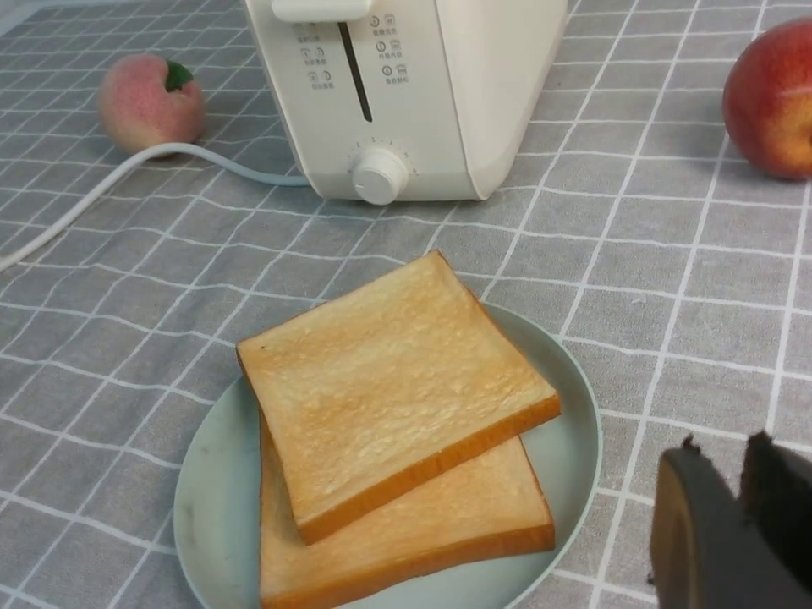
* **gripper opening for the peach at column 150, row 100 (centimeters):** 7.7
